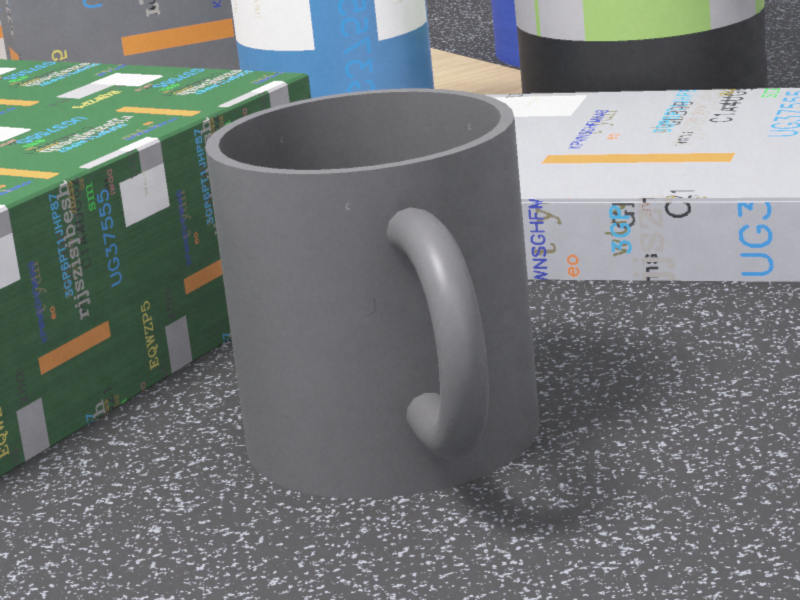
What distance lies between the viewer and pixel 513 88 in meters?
0.776

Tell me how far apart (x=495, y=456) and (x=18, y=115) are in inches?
7.27

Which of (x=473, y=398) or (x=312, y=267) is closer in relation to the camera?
(x=473, y=398)

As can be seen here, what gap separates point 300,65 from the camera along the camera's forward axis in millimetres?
640

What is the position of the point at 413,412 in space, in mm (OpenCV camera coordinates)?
(3, 25, 427)

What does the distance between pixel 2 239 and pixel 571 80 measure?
0.882 ft

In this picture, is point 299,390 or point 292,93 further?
point 292,93

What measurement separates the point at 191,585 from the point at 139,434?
0.279ft

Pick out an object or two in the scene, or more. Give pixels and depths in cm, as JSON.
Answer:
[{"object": "mug", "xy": [363, 295], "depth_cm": 42.0}]

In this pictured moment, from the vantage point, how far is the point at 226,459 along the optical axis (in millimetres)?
465

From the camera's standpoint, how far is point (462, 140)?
1.535 feet

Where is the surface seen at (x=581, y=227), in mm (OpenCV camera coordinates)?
(51, -20, 552)

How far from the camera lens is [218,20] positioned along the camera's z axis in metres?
0.721

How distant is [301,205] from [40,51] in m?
0.312

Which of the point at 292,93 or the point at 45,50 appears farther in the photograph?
the point at 45,50

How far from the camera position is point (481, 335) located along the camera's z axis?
39.1 centimetres

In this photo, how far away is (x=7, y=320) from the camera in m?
0.463

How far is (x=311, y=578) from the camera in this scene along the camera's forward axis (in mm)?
404
